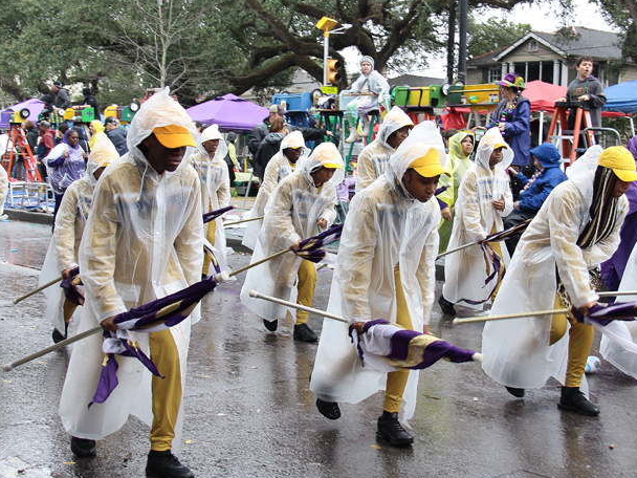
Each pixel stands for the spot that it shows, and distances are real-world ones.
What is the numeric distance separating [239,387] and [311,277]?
162 centimetres

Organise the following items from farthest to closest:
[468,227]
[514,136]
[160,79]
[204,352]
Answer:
[160,79]
[514,136]
[468,227]
[204,352]

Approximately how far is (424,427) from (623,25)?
69.7 feet

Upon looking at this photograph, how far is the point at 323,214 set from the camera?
711cm

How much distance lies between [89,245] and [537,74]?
3680cm

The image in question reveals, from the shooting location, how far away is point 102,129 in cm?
1325

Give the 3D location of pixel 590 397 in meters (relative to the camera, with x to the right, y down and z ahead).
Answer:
(1.88, 1.10, 5.57)

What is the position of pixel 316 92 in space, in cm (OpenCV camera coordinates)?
(-3, -291, 1596)

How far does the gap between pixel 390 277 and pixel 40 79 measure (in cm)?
2887

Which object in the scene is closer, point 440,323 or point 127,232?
point 127,232

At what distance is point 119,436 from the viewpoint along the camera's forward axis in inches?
181

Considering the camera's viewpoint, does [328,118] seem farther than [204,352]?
Yes

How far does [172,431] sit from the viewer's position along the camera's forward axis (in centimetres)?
398

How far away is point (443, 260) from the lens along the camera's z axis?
10.3 meters

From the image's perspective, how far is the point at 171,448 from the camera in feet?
13.1

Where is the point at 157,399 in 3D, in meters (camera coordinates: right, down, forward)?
(-0.78, 0.78, 3.97)

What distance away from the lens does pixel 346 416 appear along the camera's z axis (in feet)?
16.5

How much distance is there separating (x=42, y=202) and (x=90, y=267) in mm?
16033

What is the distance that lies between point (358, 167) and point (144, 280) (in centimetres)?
457

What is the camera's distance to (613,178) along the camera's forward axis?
4.88 meters

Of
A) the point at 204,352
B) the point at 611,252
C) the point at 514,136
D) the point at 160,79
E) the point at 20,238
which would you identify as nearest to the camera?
the point at 611,252

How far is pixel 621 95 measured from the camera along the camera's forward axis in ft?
47.2
